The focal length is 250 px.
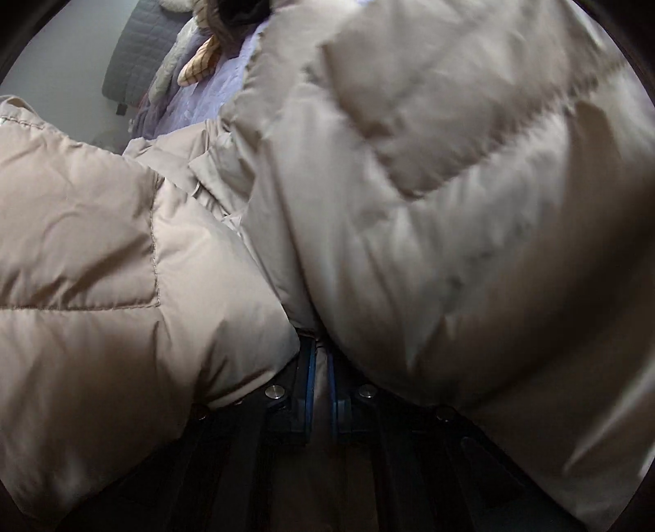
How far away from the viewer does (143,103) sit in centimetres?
94.0

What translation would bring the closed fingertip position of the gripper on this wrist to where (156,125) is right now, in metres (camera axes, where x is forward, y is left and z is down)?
(0.776, 0.832, -0.821)

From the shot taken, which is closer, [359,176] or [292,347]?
[359,176]

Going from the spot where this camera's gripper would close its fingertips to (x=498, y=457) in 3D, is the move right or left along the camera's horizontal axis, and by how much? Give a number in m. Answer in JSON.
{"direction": "right", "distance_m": 0.044}

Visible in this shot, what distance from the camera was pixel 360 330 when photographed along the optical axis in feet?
0.243

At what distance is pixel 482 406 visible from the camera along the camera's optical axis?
5.2 centimetres

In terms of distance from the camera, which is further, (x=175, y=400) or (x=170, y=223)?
(x=170, y=223)

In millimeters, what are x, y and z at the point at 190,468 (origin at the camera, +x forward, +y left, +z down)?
(42, 31, 46)

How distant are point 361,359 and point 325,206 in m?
0.050

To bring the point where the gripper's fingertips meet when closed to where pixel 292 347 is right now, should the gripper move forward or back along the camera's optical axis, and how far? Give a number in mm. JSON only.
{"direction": "back", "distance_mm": 41}

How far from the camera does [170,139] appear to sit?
0.581 ft

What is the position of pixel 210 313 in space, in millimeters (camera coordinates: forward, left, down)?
(67, 31, 10)

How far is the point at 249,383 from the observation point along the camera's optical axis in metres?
0.073

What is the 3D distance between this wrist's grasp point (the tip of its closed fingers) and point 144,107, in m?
1.663

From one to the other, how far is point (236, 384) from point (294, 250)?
0.157 feet

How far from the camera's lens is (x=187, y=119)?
42.7cm

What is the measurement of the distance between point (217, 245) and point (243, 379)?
44 mm

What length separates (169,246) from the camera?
7.2 cm

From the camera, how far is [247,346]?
73 millimetres

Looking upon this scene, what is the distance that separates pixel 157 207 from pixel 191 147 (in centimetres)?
12.8

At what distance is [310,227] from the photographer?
0.245 ft

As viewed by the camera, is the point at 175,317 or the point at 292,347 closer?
the point at 175,317

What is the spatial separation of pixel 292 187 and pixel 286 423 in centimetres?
7.0

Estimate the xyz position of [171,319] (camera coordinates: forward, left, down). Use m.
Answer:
(0.062, 0.041, 0.011)
